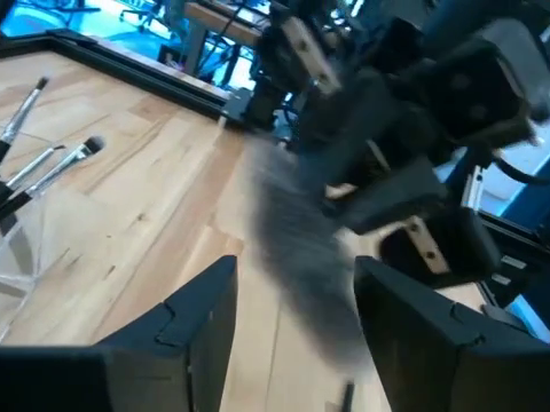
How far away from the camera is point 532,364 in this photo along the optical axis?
0.153 ft

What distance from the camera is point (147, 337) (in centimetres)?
6.0

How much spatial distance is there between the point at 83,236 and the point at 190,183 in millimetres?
157

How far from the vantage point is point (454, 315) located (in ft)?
0.23

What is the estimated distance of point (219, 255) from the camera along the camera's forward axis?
35.5cm

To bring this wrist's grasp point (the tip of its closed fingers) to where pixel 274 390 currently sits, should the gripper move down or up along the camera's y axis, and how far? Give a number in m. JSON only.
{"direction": "down", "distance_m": 0.110}

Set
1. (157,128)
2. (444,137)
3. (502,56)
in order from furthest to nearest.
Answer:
(157,128), (444,137), (502,56)

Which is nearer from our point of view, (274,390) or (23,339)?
(23,339)

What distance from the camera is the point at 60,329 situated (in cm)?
23.4

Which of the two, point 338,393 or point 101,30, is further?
point 101,30

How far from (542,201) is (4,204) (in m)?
3.06

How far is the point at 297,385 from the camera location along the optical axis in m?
0.27

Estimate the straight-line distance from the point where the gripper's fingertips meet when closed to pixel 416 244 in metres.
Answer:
0.12

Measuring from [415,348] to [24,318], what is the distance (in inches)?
9.79

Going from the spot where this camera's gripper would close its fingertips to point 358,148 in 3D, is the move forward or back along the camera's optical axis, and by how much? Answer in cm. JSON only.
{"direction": "forward", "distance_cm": 8.4}

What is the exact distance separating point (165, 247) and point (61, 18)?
12.939ft

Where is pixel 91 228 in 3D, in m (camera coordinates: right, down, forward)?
(-0.161, 0.019, 0.319)

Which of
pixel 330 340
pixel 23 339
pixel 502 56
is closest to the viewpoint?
pixel 502 56

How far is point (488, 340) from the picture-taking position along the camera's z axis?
0.06 metres

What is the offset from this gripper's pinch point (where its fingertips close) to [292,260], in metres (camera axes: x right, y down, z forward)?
(0.011, 0.038, 0.287)

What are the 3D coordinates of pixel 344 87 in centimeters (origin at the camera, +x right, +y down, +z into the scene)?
(3.7, -6.4, 20.0)

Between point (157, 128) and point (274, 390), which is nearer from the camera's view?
point (274, 390)

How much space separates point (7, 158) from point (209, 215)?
8.00 inches

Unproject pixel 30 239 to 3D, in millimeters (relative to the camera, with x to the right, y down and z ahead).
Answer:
(-162, 22, 239)

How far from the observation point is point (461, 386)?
0.197ft

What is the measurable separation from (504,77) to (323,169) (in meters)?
0.09

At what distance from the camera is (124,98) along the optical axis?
0.57 metres
